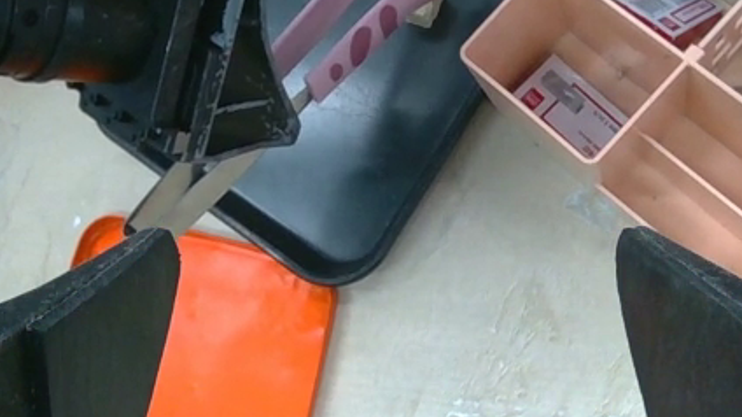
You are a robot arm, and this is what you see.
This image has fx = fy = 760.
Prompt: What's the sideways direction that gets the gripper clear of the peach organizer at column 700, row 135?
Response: left

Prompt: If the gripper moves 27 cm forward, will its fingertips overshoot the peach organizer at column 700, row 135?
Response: yep

